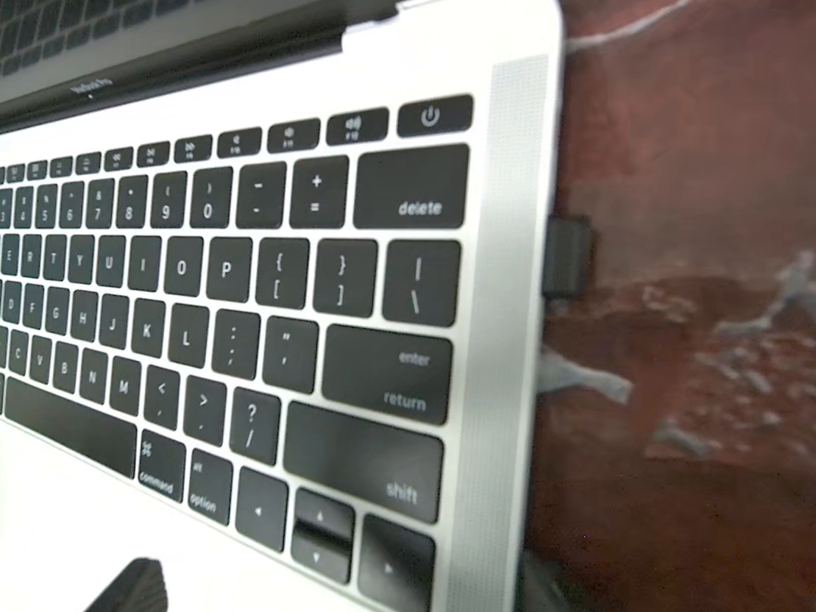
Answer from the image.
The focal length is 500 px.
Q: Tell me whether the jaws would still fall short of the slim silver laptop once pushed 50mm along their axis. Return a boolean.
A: True
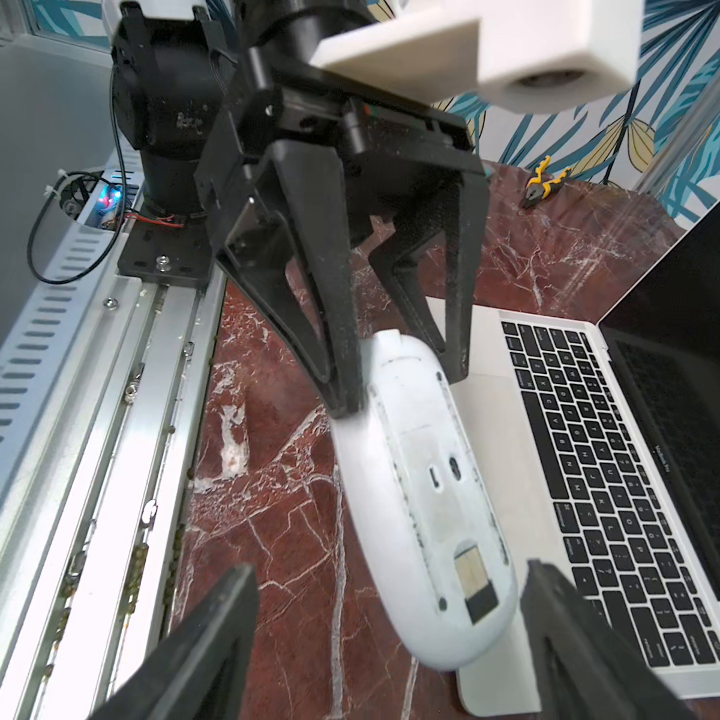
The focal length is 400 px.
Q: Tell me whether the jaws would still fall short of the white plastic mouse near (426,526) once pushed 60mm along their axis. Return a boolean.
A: False
